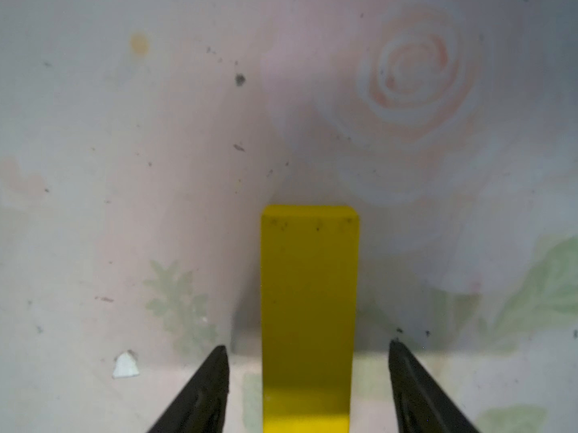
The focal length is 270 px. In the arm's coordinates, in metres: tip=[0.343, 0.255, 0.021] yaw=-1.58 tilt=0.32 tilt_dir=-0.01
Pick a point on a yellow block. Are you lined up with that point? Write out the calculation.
Yellow block: at (309, 267)
Going straight down, the gripper lands at: (301, 352)
Error right in the image ~ 0.002 m
Error up in the image ~ 0.032 m
Image right, in the arm's axes = (cos(yaw), sin(yaw)) = (cos(-1.58), sin(-1.58)) = (-0.009, -1.000)
Image up, in the arm's axes = (-sin(yaw), cos(yaw)) = (1.000, -0.009)
Move = error right * image right + error up * image up = 0.002 * (-0.009, -1.000) + 0.032 * (1.000, -0.009) = (0.032, -0.002) m
New position = tip + move = (0.343, 0.255) + (0.032, -0.002) = (0.375, 0.253) m
Length of the move = sqrt(0.032**2 + (-0.002)**2) = 0.032 m
Lined up (within 0.02 m)? 0.032 >= 0.02, so no
